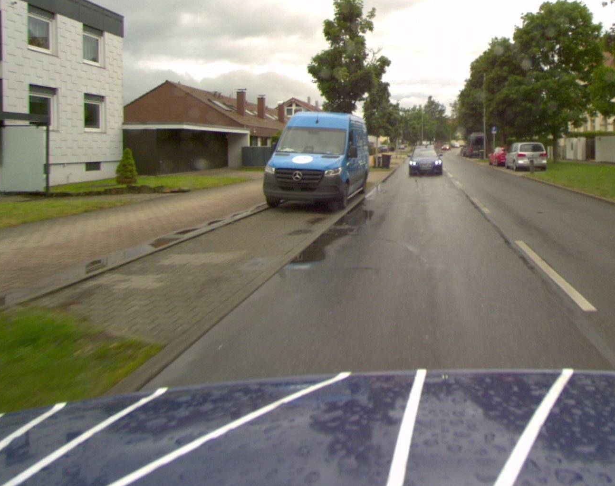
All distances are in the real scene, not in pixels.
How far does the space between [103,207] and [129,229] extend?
123 inches

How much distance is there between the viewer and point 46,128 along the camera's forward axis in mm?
18344

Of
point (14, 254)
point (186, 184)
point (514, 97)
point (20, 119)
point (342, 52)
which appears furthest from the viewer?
point (514, 97)

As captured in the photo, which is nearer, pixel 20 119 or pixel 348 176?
pixel 348 176

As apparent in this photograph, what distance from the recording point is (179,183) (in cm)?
1850

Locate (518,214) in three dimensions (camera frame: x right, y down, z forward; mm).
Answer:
(5045, -569, 9612)

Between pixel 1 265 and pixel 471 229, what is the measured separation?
730cm

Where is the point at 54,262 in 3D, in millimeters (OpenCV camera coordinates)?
(-3304, 164, 7293)

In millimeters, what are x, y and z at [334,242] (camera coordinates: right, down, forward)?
(564, -11, 8138)

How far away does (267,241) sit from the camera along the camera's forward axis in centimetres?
848

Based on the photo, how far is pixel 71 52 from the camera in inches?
720

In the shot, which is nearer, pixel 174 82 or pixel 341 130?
pixel 341 130

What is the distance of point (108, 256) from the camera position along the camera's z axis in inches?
298

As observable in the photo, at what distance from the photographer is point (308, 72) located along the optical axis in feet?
53.6

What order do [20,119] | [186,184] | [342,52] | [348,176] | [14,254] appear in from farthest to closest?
[186,184] → [342,52] → [20,119] → [348,176] → [14,254]

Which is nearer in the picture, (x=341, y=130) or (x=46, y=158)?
(x=341, y=130)

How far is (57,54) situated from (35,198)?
18.0 feet

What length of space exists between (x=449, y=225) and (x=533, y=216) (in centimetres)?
217

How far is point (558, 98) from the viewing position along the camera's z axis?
22600 millimetres

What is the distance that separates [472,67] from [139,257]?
155ft

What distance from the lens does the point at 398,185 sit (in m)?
18.1

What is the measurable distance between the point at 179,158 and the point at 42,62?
6933 mm

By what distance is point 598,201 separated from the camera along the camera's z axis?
10.1 meters
